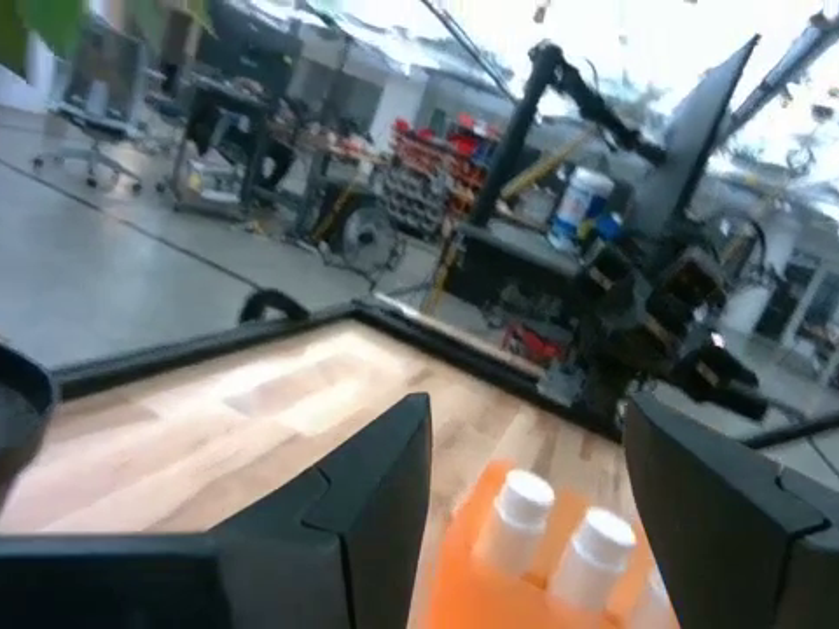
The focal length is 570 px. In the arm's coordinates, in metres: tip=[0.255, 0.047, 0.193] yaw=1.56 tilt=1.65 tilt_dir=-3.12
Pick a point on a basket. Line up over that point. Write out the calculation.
Basket: pixel (465, 561)
Where the gripper would land: below the image
Gap right in the image ≈ 0.043 m
Gap up in the image ≈ 0.171 m
Image right, in the arm's axes = (cos(yaw), sin(yaw)) = (cos(1.56), sin(1.56)) = (0.011, 1.000)
Image up, in the arm's axes = (-sin(yaw), cos(yaw)) = (-1.000, 0.011)
Move = gap right · image right + gap up · image up = 0.043 · (0.011, 1.000) + 0.171 · (-1.000, 0.011) = (-0.171, 0.045) m
Target = tip + move = (0.255, 0.047) + (-0.171, 0.045) = (0.084, 0.092) m
Length of the move = √((-0.171)² + 0.045²) = 0.177 m
Already lined up (within 0.02 m)? 0.177 ≥ 0.02, so no
